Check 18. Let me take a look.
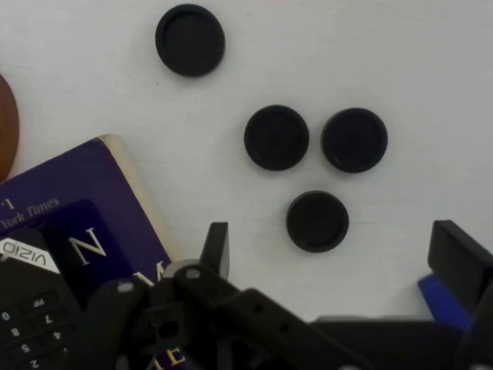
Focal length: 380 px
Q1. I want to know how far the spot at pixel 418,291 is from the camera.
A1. approx. 19.8 cm

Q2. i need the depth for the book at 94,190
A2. approx. 16.2 cm

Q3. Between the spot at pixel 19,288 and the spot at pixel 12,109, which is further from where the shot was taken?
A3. the spot at pixel 12,109

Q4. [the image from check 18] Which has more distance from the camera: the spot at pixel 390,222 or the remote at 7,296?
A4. the spot at pixel 390,222

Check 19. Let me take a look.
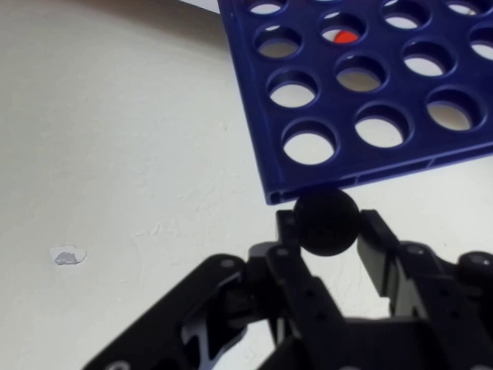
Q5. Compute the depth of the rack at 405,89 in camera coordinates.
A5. approx. 18.2 cm

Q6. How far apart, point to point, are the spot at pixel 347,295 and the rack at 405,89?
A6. approx. 26.2 cm

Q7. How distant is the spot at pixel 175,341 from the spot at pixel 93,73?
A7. approx. 30.8 cm

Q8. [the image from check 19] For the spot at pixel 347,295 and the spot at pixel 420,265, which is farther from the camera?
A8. the spot at pixel 347,295

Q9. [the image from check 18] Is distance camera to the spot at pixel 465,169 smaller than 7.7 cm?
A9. no

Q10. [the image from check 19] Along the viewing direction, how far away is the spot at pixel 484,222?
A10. approx. 62.9 cm

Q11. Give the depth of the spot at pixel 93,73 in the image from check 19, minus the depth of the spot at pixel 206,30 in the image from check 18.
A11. 16.6 cm

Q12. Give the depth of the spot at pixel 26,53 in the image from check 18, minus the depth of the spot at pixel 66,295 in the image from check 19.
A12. -8.6 cm

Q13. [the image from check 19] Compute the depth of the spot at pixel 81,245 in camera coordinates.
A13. approx. 28.2 cm

